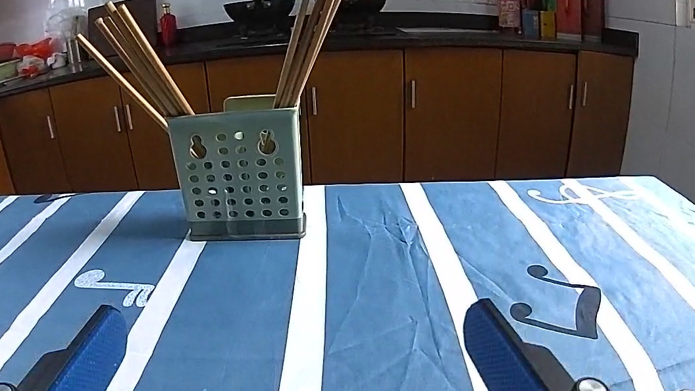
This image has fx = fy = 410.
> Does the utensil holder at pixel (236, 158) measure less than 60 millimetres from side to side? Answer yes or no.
No
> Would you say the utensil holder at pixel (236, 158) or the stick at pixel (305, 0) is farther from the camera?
The utensil holder
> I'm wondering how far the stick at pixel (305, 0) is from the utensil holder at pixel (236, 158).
Around 16.7 centimetres
